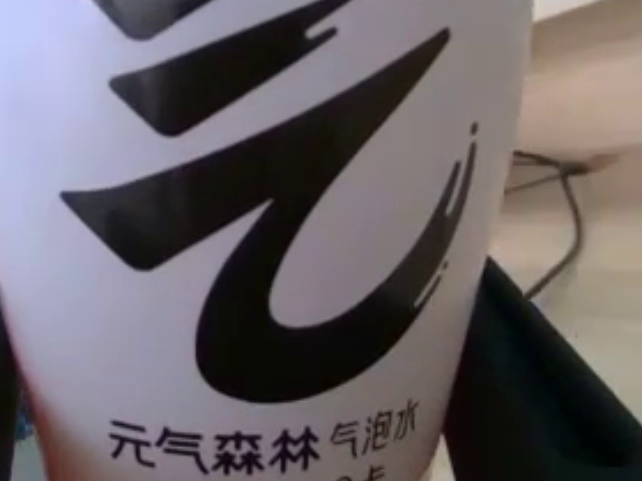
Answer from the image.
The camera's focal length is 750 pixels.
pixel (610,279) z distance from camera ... 20.9 inches
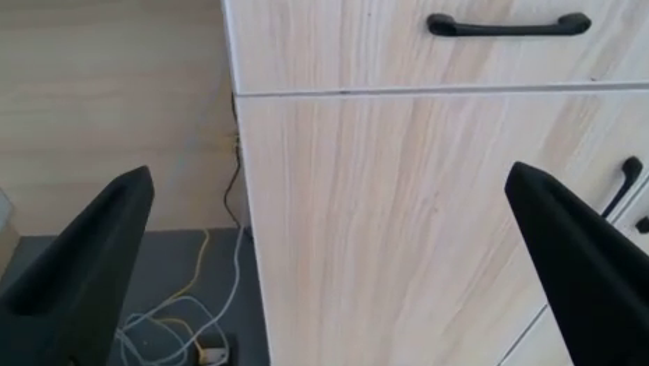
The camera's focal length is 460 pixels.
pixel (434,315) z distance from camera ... 31.9 inches
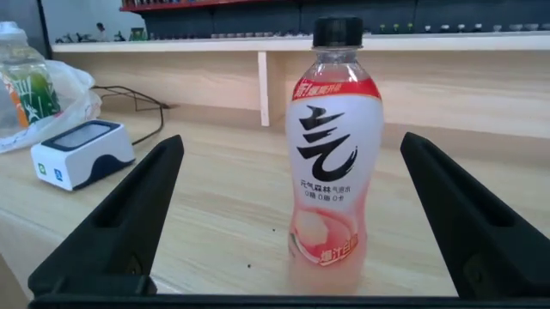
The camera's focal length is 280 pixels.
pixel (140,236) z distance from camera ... 3.2 inches
